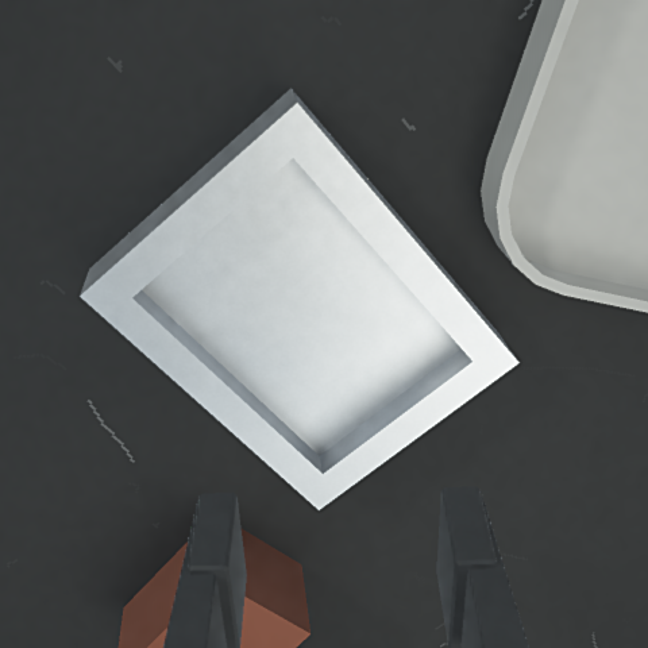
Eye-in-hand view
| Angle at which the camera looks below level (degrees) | 63 |
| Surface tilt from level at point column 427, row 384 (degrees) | 88 |
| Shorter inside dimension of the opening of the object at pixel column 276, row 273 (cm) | 4.8 |
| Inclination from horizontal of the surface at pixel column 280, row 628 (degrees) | 0 |
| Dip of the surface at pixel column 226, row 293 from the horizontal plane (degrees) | 0 |
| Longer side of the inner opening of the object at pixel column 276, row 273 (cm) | 6.7 |
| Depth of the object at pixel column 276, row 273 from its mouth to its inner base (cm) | 0.8 |
